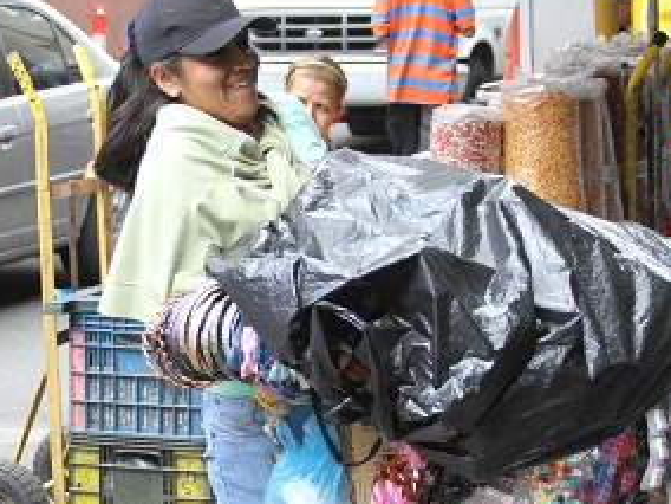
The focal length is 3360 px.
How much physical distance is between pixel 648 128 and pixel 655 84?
0.19 m

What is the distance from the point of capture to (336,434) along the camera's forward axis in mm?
6225

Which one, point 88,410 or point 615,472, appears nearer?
point 615,472

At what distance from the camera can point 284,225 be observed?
5935 mm

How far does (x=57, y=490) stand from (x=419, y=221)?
16.4 ft

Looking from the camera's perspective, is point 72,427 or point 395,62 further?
point 395,62

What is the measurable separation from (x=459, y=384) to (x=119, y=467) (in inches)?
199

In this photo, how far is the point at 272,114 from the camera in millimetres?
7257

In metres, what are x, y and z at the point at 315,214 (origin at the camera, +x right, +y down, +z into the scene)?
(-0.04, -0.07, 5.87)

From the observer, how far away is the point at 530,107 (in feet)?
25.8

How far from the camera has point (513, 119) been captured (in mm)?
7835

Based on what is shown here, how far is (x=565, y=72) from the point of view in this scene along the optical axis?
9.53m

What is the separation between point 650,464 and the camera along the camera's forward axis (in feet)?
18.6

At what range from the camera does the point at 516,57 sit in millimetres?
16652

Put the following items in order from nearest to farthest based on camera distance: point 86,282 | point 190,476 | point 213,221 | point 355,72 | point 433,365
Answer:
1. point 433,365
2. point 213,221
3. point 190,476
4. point 86,282
5. point 355,72

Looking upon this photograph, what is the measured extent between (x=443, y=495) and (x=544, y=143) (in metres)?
2.29

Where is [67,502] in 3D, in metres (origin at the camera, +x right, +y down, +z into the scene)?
(-0.84, 0.78, 10.51)

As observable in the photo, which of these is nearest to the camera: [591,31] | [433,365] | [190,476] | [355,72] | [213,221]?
[433,365]

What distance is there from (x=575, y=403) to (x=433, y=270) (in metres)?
0.31

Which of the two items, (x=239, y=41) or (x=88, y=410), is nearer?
(x=239, y=41)

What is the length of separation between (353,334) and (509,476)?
1.22ft

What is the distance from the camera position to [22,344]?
55.5 feet

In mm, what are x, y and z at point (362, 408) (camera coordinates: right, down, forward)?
(46, 263, 5672)
